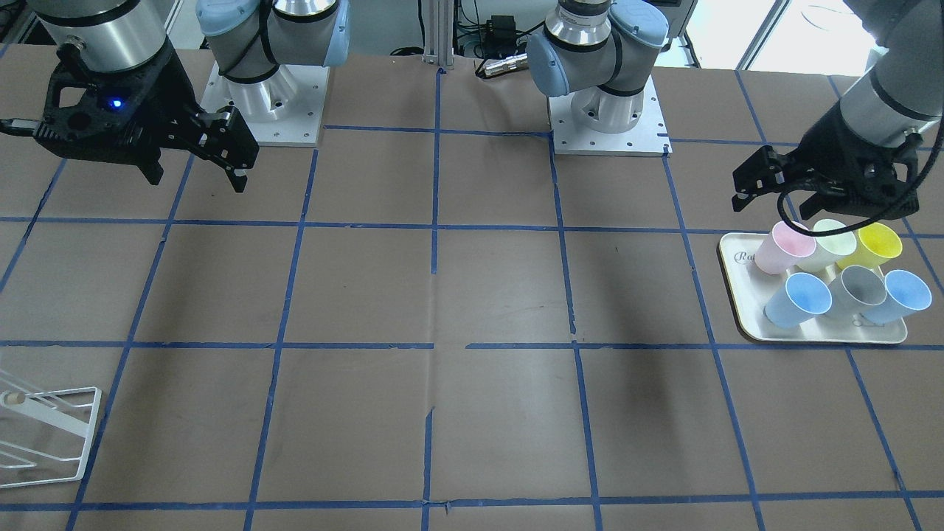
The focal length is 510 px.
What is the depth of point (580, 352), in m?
0.860
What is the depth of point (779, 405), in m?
0.833
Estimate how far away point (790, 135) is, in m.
1.145
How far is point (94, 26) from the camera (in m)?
0.365
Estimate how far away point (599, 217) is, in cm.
99.6
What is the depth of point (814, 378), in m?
0.861
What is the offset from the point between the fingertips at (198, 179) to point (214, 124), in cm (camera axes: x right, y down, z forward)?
6.4, -3.5, -9.0
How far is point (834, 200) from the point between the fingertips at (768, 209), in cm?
17.3
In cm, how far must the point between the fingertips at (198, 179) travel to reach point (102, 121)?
17.9
